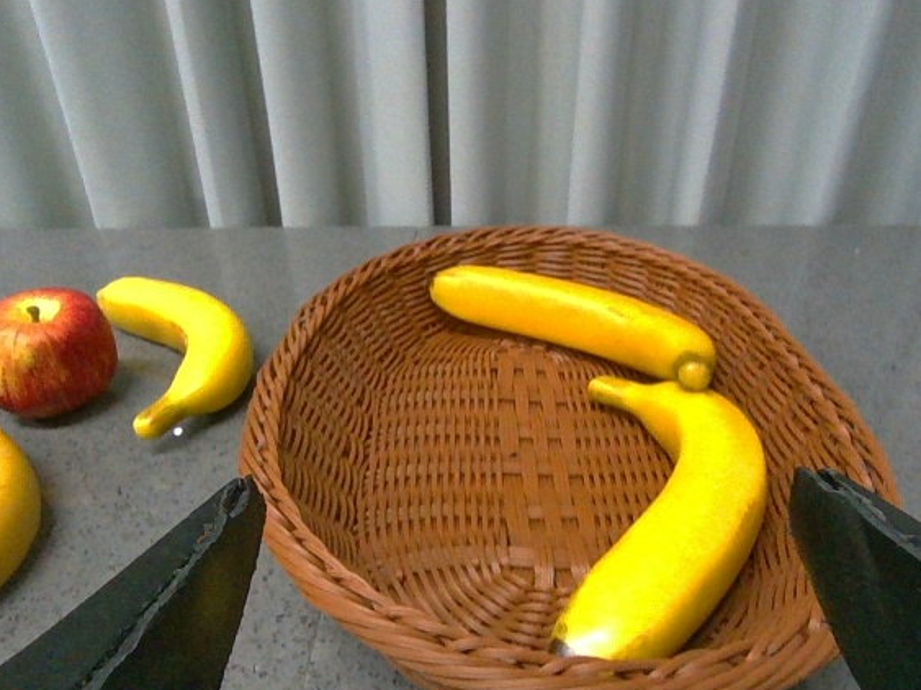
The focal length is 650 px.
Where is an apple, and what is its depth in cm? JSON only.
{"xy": [41, 352], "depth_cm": 35.3}
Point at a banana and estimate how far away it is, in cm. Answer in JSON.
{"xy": [182, 336], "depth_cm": 41.9}
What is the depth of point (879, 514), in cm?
8.5
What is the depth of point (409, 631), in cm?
18.0
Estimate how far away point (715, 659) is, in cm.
17.5
